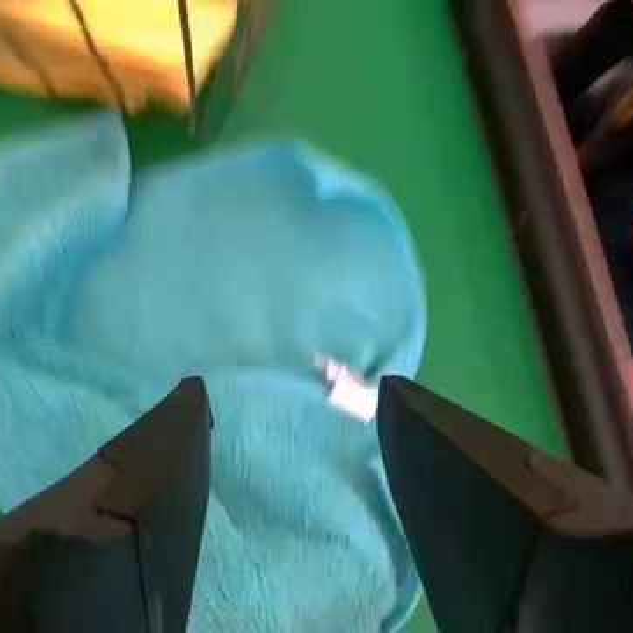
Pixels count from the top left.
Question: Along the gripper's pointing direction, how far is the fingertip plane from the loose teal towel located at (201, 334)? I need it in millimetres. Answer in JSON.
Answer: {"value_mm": 113}

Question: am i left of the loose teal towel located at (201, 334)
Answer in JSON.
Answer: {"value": false}

